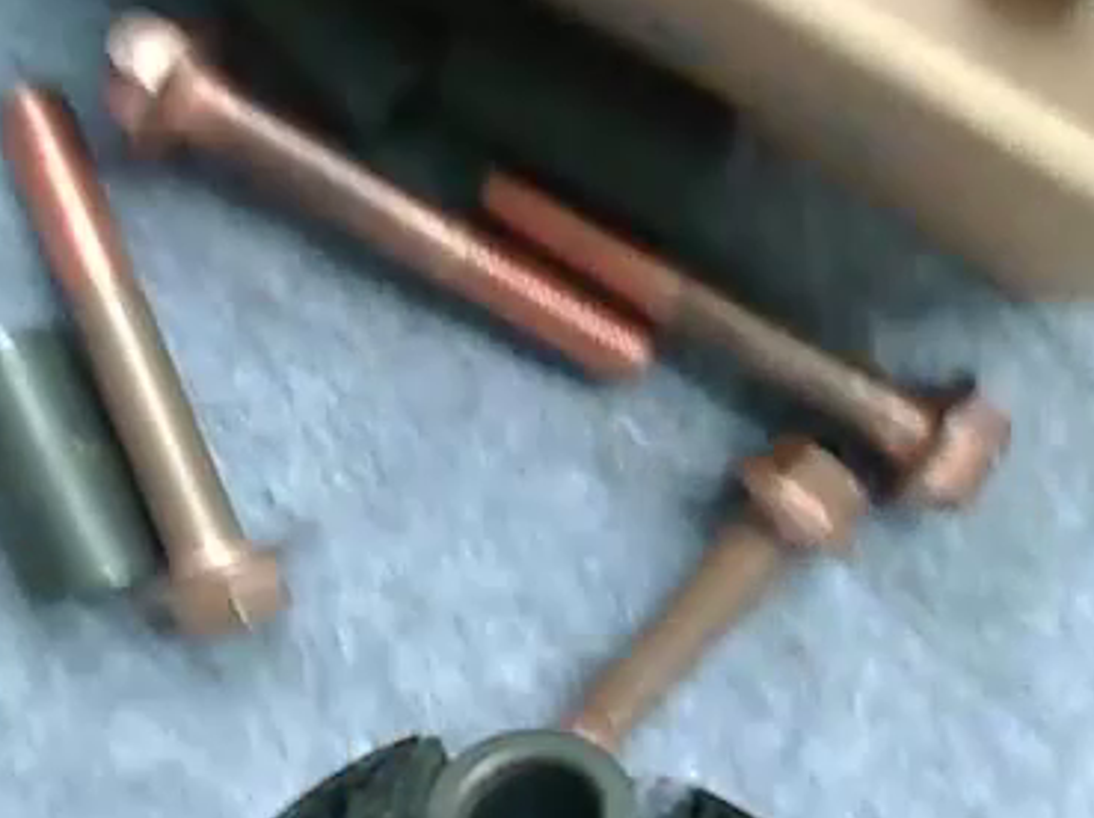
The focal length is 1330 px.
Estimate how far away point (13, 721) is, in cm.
17.8
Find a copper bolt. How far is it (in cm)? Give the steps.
Location: (223, 582)
Opposite edges: (3, 106), (239, 627)
Size in pixels = √((239 − 3)² + (627 − 106)²) = 572 px
Real size ≈ 7.0 cm
Depth = focal length × real size ÷ size in pixels = 1330 × 7.0 ÷ 572 = 16.3 cm
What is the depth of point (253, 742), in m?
0.18
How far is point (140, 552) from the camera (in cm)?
16.5
